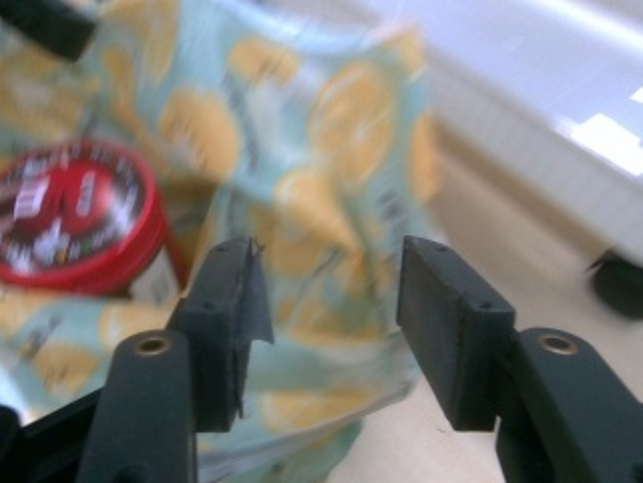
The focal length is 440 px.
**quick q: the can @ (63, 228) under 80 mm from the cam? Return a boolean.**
False

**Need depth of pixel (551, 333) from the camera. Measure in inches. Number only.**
3

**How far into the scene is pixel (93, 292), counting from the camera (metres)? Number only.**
0.14

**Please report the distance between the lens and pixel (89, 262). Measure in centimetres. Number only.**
14

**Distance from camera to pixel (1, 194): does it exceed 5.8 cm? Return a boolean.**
True

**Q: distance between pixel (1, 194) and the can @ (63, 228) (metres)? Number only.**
0.03

